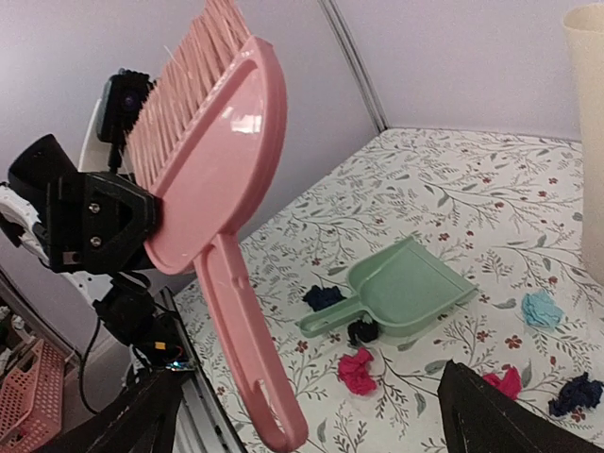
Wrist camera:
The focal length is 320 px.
> A curtain drawn sideways across the camera's view hides the pink brush located at x=206, y=137 sooner than the mint-green plastic dustpan located at x=403, y=287. Was it drawn from the left or right?
Left
> Which way should the camera pan to push the mint-green plastic dustpan located at x=403, y=287 out of the frame as quickly as possible: left or right?
Left
> Which would a lidar pulse from the camera bounce back from sooner: the mint-green plastic dustpan located at x=403, y=287 or the pink brush located at x=206, y=137?
The pink brush
> If a point cloud filter discards everything nearer than a cutoff distance, which of the mint-green plastic dustpan located at x=403, y=287 or the pink brush located at x=206, y=137 could survive while the other is cut?
The mint-green plastic dustpan
